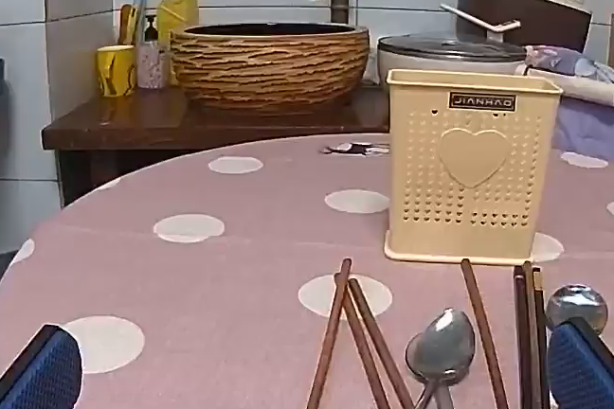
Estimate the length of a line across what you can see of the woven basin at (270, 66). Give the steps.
Physical span ≈ 35.5 cm
Edge pixels: (171, 69), (365, 69)
Apparent span = 365 − 171 = 194 px
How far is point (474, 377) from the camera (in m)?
0.335
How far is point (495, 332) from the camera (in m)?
0.383
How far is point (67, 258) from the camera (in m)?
0.479
